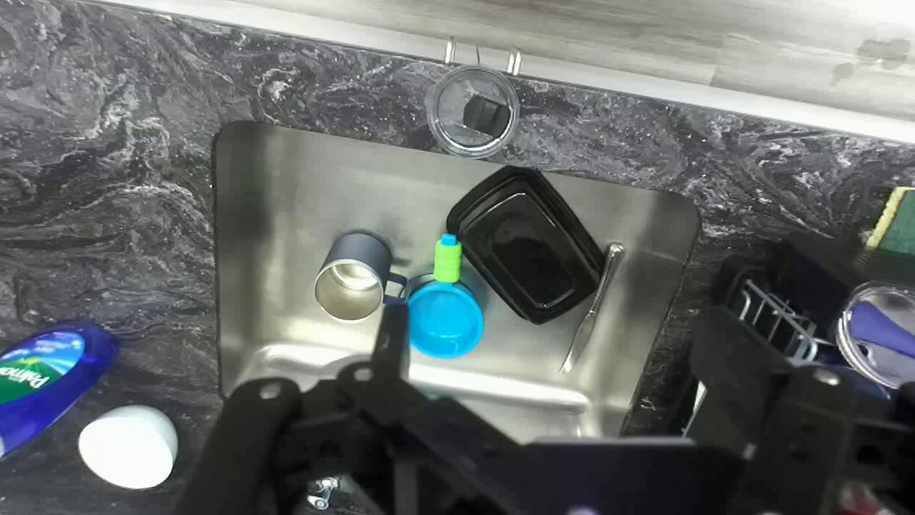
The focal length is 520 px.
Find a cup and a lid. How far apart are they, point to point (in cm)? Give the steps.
Cup: pixel (354, 274), depth: about 72.8 cm
Lid: pixel (472, 99), depth: about 50.7 cm
Gap across the image: about 23.6 cm
Depth gap = 72.8 - 50.7 = 22.1 cm
Total distance = sqrt(gap across the image^2 + depth gap^2) = sqrt(23.6^2 + 22.1^2) = 32.3 cm
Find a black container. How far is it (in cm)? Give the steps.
Pixel: (532, 251)
Edge pixels: (478, 183), (576, 304)
Size in pixels = sqrt((576 - 478)^2 + (304 - 183)^2) = 156 px
True size: about 21.5 cm
Distance = focal length * true size / size in pixels = 520 * 21.5 / 156 = 71.7 cm
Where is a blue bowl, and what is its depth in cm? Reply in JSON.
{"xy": [446, 313], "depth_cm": 77.3}
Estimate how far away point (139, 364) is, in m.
0.69
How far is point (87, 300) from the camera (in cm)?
64.9
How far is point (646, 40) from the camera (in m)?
0.61
